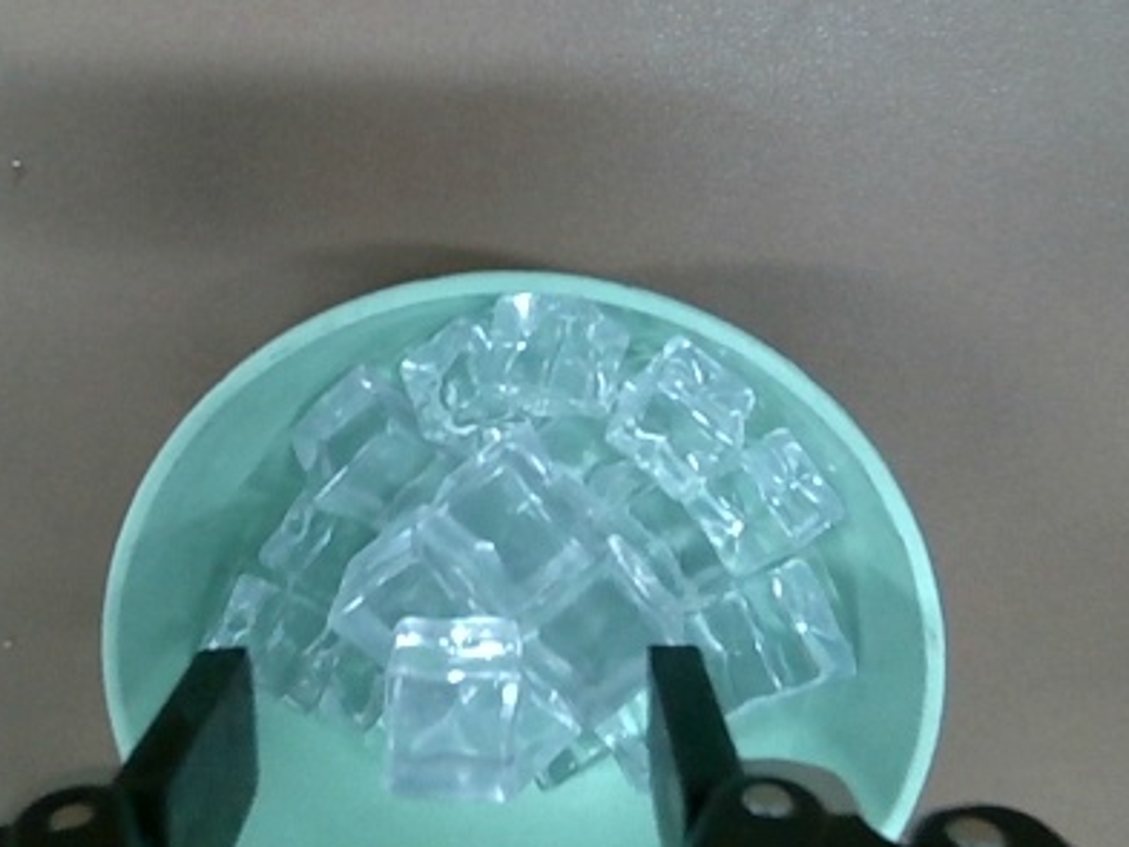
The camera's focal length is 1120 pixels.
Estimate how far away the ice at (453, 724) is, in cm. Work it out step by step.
Actual size ≈ 3.1 cm
Edges: (453, 621), (453, 796)
Apparent size = 796 − 621 = 175 px
Depth = focal length × actual size / apparent size = 1120 × 3.1 / 175 = 19.8 cm
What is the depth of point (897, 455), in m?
0.217
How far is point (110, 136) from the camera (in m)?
0.212
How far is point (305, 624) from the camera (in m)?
0.201
